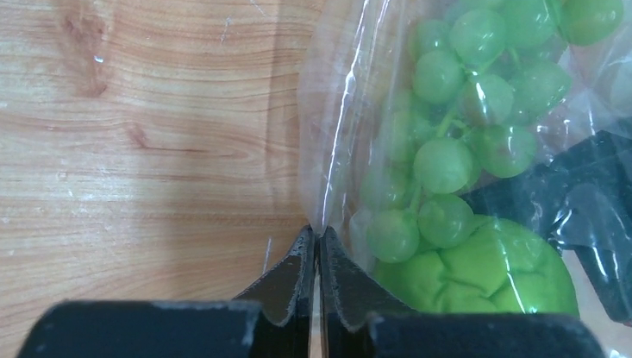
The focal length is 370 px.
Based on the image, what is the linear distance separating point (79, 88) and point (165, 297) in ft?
0.251

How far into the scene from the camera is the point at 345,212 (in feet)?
0.476

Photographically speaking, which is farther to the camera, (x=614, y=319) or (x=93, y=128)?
(x=614, y=319)

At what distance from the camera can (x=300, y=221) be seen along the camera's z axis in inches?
5.88

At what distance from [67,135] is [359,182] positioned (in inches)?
3.95

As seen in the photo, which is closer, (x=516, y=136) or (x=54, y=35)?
(x=54, y=35)

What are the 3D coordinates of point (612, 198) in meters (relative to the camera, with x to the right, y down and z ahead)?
(0.121, 0.008, 0.149)

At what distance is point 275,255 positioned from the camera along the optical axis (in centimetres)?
14.8

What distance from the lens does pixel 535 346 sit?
0.099ft

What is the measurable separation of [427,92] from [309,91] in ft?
0.143

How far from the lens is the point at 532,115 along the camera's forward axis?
0.136 meters

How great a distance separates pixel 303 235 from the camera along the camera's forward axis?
0.421ft

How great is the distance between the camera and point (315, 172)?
146mm

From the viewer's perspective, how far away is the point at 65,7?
11.5 cm

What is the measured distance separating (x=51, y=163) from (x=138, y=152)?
0.084 feet

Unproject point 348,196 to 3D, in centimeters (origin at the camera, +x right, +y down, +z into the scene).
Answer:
(1.3, 0.7, 14.5)
